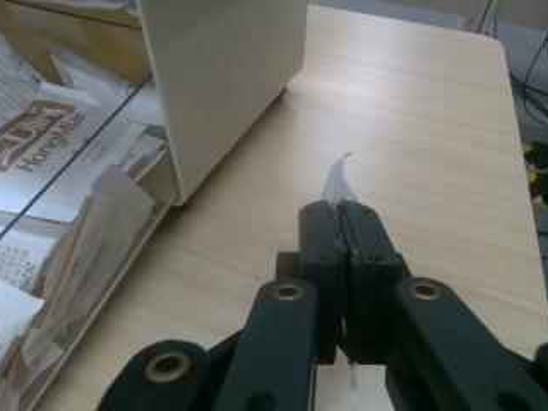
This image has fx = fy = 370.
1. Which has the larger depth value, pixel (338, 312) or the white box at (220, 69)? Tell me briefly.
I'd go with the white box at (220, 69).
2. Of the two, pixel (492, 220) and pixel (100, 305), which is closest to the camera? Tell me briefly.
The nearer one is pixel (100, 305).
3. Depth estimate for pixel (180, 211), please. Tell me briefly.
Around 7.8 inches.
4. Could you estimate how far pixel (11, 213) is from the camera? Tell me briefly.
That's 5.0 inches.
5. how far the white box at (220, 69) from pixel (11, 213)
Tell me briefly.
Estimated: 3.8 inches.
